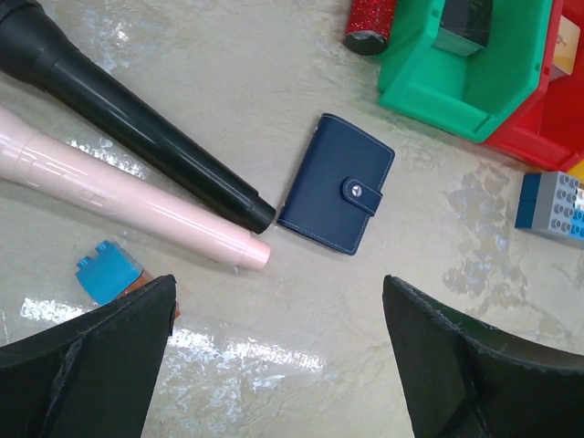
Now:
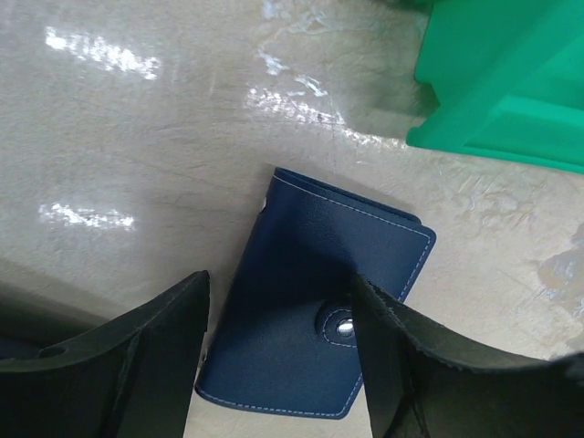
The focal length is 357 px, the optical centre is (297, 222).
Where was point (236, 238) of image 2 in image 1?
[301, 148]
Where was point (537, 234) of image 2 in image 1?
[443, 176]
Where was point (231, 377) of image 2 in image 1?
[299, 212]
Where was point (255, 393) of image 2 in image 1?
[309, 225]
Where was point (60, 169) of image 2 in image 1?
[233, 101]
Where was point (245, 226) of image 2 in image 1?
[305, 143]
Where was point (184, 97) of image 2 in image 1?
[286, 81]
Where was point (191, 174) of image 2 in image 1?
[285, 114]
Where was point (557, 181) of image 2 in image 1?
[448, 149]
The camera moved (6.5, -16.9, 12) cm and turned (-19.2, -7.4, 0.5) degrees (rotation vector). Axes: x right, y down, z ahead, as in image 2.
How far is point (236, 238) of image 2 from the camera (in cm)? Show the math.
Same point in image 1: (301, 148)
Lens distortion: small
Without the rotation = (301, 148) rotated by (19.2, 7.4, -0.5) degrees = (350, 6)
Parallax in y = 6 - 238 = -232 px
Pixels from centre = 6 - 222 = -216 px
Depth = (focal length · move down - pixels from centre · move ahead) / parallax = (357 · (-16.9) - (-216) · 12) / (-232) = (-6033.3 - (-2592)) / (-232) = -3441.3 / (-232) = 14.8 cm
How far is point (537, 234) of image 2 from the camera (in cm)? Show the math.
Same point in image 1: (443, 176)
Lens distortion: small
Without the rotation = (443, 176) rotated by (19.2, 7.4, -0.5) degrees = (520, 33)
Parallax in y = 33 - 234 = -201 px
Pixels from centre = 33 - 222 = -189 px
Depth = (focal length · move down - pixels from centre · move ahead) / parallax = (357 · (-16.9) - (-189) · 12) / (-201) = (-6033.3 - (-2268)) / (-201) = -3765.3 / (-201) = 18.7 cm
